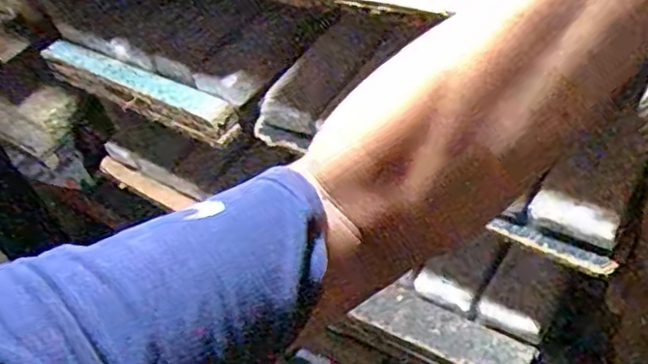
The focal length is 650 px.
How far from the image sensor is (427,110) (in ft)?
0.936

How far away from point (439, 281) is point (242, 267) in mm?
453

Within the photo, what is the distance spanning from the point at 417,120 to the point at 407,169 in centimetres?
2.5

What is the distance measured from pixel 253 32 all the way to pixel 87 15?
0.210 meters

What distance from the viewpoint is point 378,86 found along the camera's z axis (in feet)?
1.045

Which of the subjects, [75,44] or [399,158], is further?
[75,44]

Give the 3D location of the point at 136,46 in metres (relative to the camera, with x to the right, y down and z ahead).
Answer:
(-0.214, -0.154, 0.741)

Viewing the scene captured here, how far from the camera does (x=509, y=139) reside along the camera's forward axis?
0.280 metres

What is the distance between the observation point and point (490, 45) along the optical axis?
26.7 centimetres

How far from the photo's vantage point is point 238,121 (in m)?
0.702

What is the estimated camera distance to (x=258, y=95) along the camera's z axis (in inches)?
28.17

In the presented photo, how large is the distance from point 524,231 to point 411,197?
26.3 cm

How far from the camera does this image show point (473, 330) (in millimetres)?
660

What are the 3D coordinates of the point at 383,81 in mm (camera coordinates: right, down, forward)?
(29, -49, 316)

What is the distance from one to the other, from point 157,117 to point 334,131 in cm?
47.1

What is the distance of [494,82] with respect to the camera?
0.268 metres

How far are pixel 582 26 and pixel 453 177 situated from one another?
0.085 m

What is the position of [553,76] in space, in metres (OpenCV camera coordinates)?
(0.091, -0.042, 0.257)

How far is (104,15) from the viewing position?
2.364 feet

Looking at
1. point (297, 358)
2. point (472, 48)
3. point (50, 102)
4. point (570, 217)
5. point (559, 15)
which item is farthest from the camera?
point (297, 358)

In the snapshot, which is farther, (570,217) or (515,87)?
(570,217)

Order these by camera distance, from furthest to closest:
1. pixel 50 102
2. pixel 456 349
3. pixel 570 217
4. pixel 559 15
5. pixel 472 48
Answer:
pixel 50 102 → pixel 456 349 → pixel 570 217 → pixel 472 48 → pixel 559 15

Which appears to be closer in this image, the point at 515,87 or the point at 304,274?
the point at 515,87
